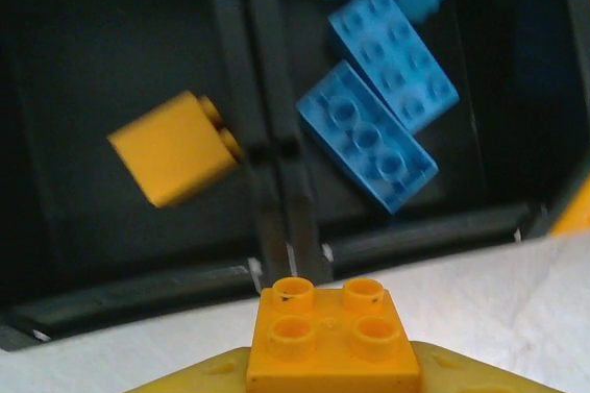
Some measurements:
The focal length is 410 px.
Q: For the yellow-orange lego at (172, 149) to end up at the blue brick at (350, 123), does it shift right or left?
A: right
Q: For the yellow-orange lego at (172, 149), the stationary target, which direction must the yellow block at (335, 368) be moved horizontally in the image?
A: left
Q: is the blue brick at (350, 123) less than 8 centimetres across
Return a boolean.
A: True
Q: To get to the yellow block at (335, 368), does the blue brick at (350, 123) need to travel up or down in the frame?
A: down
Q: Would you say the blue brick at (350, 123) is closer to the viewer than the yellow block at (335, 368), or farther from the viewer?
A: farther
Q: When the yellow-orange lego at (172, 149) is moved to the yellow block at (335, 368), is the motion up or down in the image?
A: down
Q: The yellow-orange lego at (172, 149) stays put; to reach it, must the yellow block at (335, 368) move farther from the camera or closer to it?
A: farther
